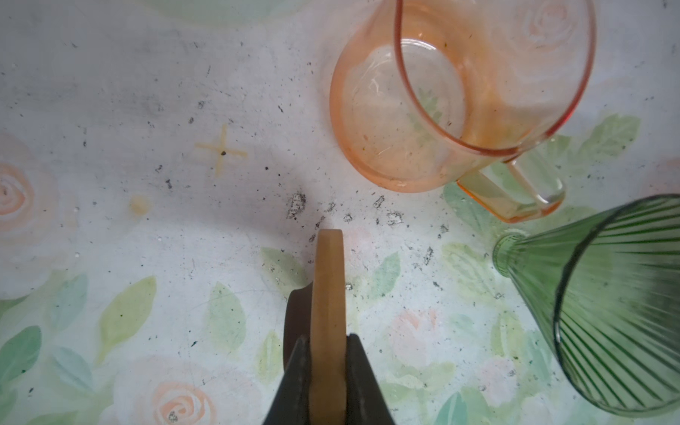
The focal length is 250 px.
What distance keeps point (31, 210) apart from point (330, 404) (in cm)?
21.6

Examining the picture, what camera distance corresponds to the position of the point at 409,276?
0.615ft

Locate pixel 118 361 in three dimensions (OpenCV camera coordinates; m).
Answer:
(-0.152, 0.095, 0.168)

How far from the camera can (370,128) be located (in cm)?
17.2

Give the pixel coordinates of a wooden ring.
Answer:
(328,286)

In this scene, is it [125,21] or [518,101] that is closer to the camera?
[125,21]

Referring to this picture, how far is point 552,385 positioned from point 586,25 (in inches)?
10.05

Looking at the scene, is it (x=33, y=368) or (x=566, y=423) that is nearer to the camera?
(x=33, y=368)

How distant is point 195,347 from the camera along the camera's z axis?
0.568ft

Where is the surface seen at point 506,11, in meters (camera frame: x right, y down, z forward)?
(0.114, -0.130, 0.177)

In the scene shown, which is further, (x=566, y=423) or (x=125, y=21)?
(x=566, y=423)

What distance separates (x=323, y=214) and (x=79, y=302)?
17.1 centimetres

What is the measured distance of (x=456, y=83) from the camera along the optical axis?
0.580 ft

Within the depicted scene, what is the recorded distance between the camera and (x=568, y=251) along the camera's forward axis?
115mm

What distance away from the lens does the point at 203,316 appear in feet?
0.56

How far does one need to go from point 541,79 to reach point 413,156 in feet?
0.35

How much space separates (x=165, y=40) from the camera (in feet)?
0.50

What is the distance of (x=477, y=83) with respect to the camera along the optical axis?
179 millimetres

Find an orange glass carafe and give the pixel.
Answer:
(445, 108)
